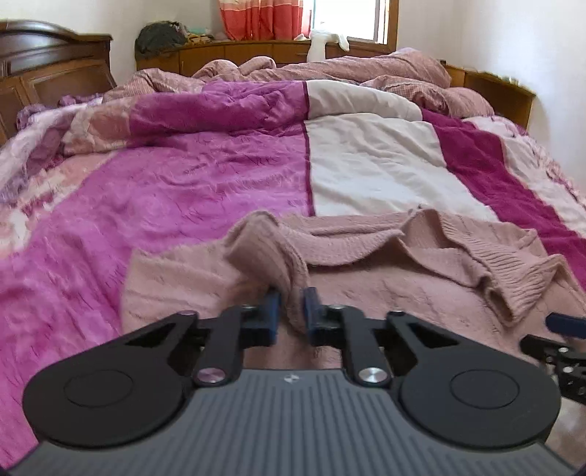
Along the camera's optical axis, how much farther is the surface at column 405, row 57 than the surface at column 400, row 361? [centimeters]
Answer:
77.1 cm
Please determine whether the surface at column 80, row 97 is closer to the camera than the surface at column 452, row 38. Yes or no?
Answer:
yes
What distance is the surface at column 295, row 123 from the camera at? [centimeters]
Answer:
55.5 cm
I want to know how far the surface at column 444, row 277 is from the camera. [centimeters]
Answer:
20.3 cm
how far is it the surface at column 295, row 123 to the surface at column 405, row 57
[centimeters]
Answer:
68.2 cm
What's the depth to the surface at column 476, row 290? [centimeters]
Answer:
18.6 cm
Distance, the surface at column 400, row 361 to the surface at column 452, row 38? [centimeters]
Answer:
311.7 cm
